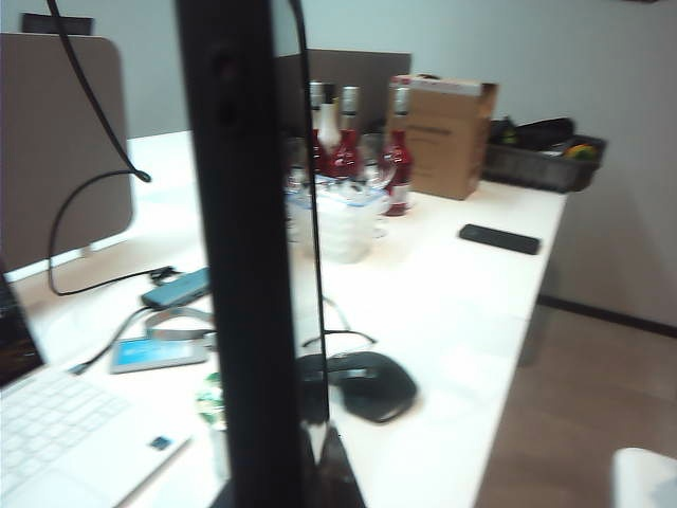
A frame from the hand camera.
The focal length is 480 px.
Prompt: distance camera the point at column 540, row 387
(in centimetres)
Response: 174.6

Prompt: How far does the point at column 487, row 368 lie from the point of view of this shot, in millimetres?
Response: 609

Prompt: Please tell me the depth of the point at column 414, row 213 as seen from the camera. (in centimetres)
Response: 116.8

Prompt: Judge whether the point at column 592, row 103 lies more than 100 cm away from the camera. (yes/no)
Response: yes

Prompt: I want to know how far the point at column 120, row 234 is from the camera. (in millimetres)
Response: 910

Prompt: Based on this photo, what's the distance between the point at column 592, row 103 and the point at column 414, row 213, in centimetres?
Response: 122.4

